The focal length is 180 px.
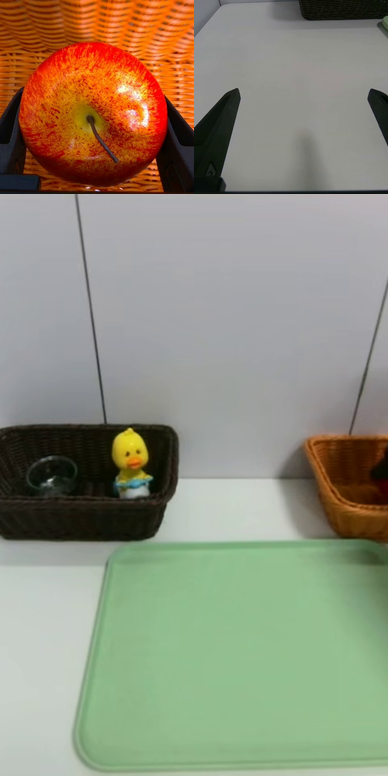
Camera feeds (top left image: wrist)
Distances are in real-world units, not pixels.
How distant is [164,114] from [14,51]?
146 mm

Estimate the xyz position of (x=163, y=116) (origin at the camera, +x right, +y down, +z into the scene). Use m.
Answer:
(0.029, 0.009, 0.083)

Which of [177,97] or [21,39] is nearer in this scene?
[21,39]

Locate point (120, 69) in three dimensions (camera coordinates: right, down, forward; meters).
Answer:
(0.009, -0.011, 0.075)

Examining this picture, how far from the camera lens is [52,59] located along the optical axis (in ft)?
0.246

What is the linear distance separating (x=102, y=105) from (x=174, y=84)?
12.9 cm

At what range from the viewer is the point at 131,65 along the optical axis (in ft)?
0.253

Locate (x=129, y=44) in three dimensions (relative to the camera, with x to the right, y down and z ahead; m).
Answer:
(0.027, -0.044, 0.155)

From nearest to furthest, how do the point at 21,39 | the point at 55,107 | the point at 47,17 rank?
the point at 55,107
the point at 47,17
the point at 21,39

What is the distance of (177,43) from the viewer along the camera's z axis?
0.158m

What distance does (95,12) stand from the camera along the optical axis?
0.378 ft

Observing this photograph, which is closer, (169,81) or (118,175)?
(118,175)

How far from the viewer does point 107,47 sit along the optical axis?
78mm

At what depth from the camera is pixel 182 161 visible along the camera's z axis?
0.246ft

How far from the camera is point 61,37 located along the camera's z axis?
0.473ft

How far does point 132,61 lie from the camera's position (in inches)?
3.10

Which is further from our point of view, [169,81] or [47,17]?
[169,81]

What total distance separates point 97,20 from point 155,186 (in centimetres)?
15.4

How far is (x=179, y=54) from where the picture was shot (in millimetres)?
174

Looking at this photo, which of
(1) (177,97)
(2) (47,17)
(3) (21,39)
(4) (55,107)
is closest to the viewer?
(4) (55,107)

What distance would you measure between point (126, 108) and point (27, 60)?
5.02 inches

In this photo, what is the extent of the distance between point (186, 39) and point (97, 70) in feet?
0.375

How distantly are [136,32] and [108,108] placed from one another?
88mm
